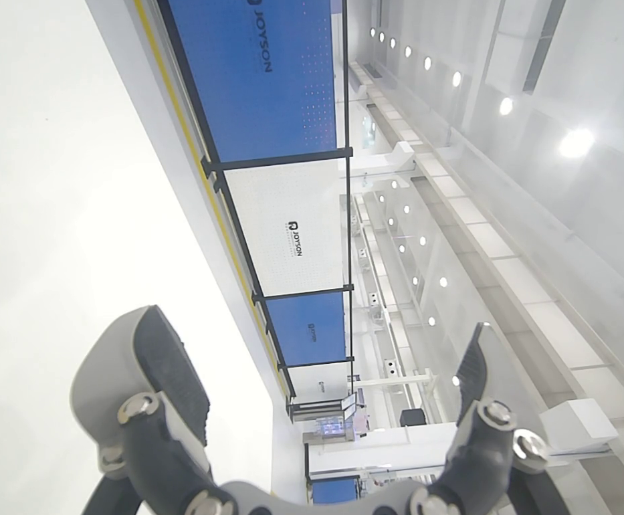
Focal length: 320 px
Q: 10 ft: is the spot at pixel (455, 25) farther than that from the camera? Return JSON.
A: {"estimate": true}
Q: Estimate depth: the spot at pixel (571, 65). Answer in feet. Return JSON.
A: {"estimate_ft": 15.1}
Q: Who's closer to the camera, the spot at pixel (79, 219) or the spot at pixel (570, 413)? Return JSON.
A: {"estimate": "spot at pixel (79, 219)"}
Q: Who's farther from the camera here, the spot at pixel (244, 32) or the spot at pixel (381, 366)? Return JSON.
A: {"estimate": "spot at pixel (381, 366)"}
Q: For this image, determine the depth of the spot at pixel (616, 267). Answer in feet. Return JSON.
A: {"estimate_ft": 11.8}
